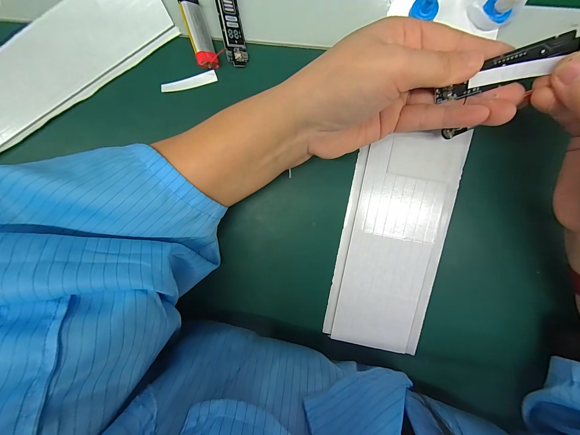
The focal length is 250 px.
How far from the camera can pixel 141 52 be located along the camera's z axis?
0.21 metres

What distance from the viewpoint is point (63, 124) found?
22.5 cm

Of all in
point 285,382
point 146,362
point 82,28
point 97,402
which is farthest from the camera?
point 82,28

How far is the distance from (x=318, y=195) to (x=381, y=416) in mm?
154

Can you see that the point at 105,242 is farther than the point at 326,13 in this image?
No

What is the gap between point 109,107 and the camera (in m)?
0.22

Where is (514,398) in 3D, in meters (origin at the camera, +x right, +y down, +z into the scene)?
(0.187, 0.151, 0.206)

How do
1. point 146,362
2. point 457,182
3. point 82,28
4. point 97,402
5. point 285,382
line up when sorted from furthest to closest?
point 82,28, point 457,182, point 285,382, point 146,362, point 97,402

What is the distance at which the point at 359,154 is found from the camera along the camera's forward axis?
0.656 feet

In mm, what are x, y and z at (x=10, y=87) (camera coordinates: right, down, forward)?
(-271, -126, 240)

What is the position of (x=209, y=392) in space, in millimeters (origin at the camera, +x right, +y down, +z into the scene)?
(-49, 106, 151)

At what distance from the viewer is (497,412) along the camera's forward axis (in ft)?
0.69

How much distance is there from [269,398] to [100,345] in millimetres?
100

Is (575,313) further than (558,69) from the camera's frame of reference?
Yes

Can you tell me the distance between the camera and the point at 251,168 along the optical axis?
16.4cm

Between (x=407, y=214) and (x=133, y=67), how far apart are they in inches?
10.29

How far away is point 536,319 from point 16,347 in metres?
0.33

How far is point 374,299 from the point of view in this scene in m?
0.21

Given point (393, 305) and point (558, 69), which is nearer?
point (558, 69)

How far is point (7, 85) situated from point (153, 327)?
29.0 centimetres

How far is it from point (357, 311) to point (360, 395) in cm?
6.2

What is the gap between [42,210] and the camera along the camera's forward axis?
147 millimetres

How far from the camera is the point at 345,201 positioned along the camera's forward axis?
0.677 feet
